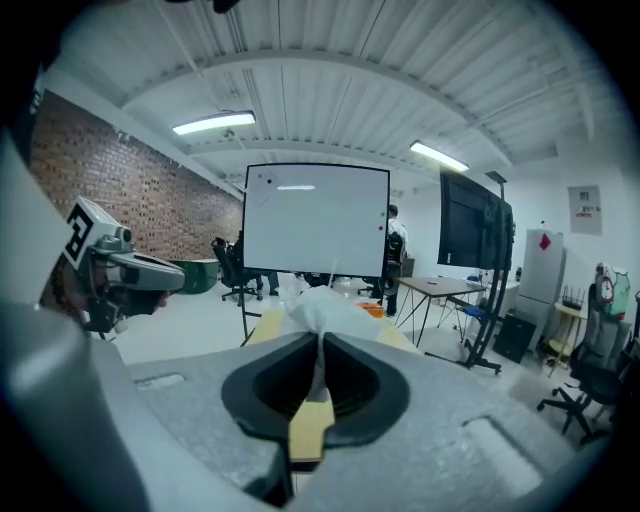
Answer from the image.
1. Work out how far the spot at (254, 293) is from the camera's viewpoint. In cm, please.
262.0 centimeters.
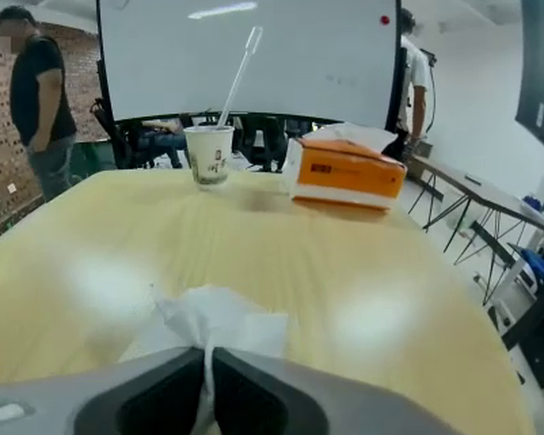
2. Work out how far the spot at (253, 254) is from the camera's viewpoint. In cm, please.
18.9 centimeters.
